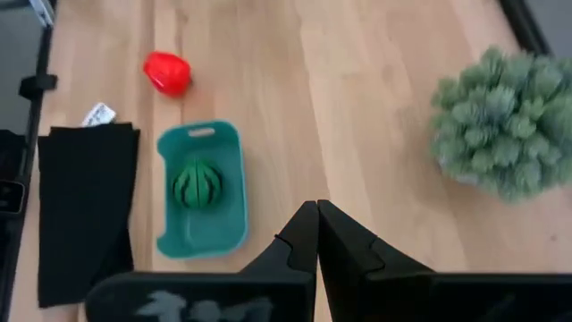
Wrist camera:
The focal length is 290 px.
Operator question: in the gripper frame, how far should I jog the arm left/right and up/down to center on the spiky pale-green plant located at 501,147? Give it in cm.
17.5 cm to the right, then 2.0 cm down
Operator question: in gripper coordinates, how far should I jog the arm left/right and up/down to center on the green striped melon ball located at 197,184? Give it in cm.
11.2 cm to the left, then 8.3 cm down
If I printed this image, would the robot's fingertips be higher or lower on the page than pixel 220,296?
higher
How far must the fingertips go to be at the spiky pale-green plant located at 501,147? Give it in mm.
approximately 227 mm
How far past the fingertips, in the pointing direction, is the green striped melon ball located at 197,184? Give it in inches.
approximately 7.9 in
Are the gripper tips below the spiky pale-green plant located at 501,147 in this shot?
yes
